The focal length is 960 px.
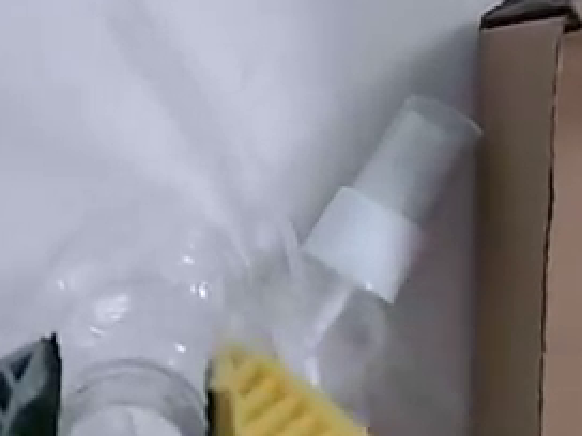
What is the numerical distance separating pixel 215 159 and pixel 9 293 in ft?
0.183

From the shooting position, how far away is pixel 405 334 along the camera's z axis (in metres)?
0.225

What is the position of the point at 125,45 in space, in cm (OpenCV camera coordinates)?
(-3.6, -3.8, 20.9)

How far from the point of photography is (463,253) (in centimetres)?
22.4

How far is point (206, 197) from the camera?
216mm

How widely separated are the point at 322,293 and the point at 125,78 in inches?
2.59

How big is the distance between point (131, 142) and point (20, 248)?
0.035m

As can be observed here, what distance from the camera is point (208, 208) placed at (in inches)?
8.53

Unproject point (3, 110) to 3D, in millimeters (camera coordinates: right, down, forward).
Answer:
(-63, -24, 208)

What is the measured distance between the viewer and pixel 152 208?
21.5cm

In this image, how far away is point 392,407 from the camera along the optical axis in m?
0.227

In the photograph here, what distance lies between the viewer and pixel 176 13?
210mm

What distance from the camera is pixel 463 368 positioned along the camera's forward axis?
8.97 inches

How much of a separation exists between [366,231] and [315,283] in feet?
0.070

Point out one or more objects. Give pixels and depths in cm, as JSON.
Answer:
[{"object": "box wall", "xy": [510, 351], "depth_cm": 19.2}]
